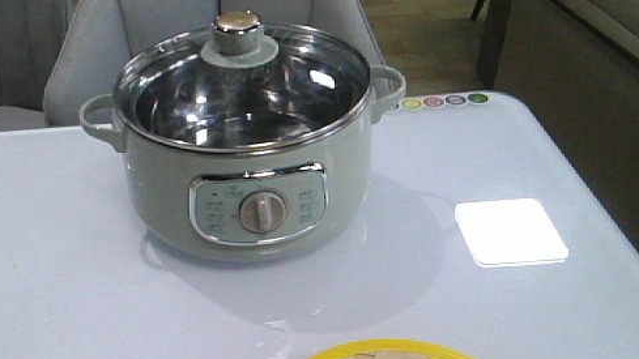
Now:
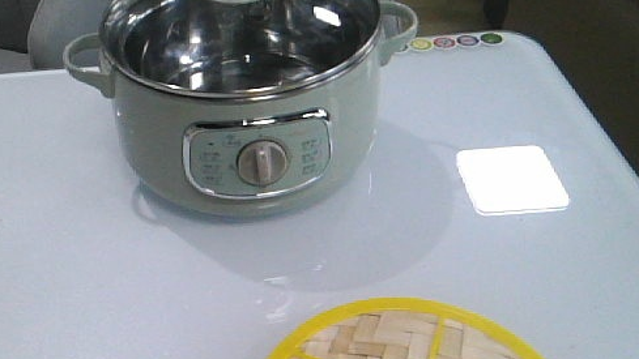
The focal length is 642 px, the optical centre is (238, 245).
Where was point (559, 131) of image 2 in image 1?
[543, 184]
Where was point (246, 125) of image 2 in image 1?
[247, 177]
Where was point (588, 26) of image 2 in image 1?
[575, 86]
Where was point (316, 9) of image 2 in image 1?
[313, 73]
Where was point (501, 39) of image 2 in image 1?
[487, 99]
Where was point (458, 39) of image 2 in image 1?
[446, 99]
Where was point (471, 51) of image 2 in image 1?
[459, 110]
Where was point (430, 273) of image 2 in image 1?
[422, 317]
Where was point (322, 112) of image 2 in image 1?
[317, 166]
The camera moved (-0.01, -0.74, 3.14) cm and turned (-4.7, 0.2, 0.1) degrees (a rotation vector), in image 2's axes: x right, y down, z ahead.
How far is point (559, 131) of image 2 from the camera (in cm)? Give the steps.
Same point in image 1: (543, 184)
Lens distortion: small
Corrected for the turn = (543, 184) rotated by (4.7, -0.2, -0.1) degrees = (544, 130)
Parallax in x = 544 − 559 = -15 px
Pixels from centre = 544 − 238 = 306 px
Depth = (focal length × move right − pixels from centre × move ahead) ÷ parallax = (642 × (-0.01) − 306 × 3.14) ÷ (-15) = (-6.42 − 960.84) ÷ (-15) = -967.26 ÷ (-15) = 64.5 cm
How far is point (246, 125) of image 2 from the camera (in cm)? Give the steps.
Same point in image 1: (247, 177)
Lens distortion: small
Corrected for the turn = (247, 177) rotated by (4.7, -0.2, -0.1) degrees = (245, 123)
Parallax in y = 123 − 125 = -2 px, too small to triangulate
Estimated depth ≈ 48.6 cm
